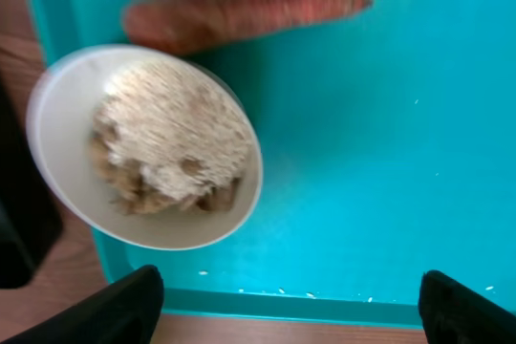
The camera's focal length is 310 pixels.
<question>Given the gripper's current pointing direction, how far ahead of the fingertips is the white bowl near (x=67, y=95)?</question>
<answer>Approx. 3.5 in.</answer>
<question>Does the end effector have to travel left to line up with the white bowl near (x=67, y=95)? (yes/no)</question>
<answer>Yes.</answer>
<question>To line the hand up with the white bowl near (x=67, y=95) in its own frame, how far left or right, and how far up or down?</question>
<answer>Left 4.6 in, then up 1.5 in.</answer>
